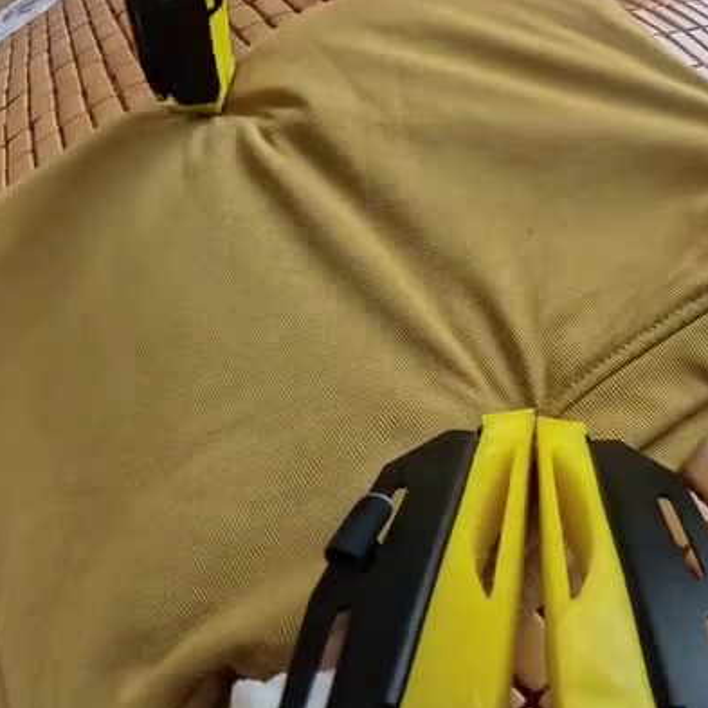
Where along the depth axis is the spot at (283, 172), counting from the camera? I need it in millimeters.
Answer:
Around 242 millimeters.
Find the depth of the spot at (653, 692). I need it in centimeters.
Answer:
Its depth is about 5.0 centimeters.
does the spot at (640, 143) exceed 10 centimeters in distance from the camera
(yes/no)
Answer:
yes
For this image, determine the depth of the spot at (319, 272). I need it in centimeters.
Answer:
Its depth is about 21.6 centimeters.
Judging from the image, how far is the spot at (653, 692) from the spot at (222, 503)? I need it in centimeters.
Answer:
About 15.7 centimeters apart.
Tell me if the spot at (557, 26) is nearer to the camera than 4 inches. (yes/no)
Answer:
no
